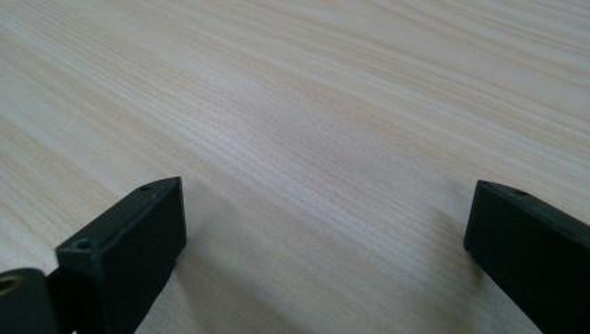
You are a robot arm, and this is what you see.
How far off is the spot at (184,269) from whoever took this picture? 97mm
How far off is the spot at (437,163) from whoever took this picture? 113mm
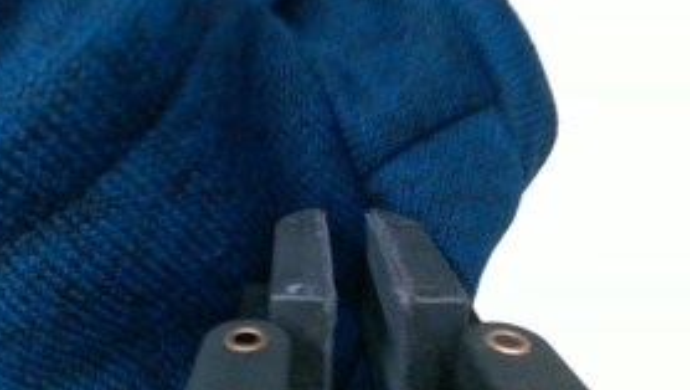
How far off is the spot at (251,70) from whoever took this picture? 94mm
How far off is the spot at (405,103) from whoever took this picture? 99mm
